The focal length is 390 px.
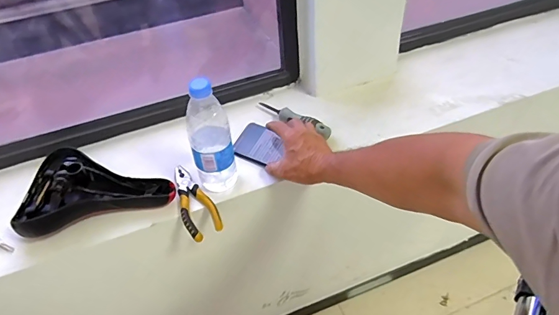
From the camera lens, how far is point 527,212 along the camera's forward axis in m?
0.264

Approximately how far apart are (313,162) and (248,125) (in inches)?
8.68

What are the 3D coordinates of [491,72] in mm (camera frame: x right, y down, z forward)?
(454, -182, 841)

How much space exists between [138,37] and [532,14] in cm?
105.6

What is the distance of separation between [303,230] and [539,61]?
24.56 inches

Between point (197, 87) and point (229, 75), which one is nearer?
point (197, 87)

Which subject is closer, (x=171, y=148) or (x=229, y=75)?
(x=171, y=148)

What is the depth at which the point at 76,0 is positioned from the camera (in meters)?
1.607

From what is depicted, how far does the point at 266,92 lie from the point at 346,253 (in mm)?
444

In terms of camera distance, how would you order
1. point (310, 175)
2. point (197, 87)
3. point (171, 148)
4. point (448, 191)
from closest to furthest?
point (448, 191)
point (197, 87)
point (310, 175)
point (171, 148)

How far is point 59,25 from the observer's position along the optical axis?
69.56 inches

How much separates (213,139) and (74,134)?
336 mm

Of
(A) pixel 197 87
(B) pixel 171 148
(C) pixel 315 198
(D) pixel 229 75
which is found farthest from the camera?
(D) pixel 229 75

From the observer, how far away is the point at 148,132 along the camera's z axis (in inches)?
30.16

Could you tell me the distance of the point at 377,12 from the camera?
817mm

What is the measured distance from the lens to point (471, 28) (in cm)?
94.2

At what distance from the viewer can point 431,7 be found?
1283 mm

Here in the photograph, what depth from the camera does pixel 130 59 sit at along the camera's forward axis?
1027 mm

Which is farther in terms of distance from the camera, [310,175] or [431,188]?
[310,175]

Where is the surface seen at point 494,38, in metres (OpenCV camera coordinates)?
(0.493, -0.273, 0.902)

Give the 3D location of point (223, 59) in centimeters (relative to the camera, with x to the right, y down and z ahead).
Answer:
(-14.6, -25.3, 101.7)

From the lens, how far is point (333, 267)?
1004mm

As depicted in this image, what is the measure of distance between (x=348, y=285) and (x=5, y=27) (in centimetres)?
170.9
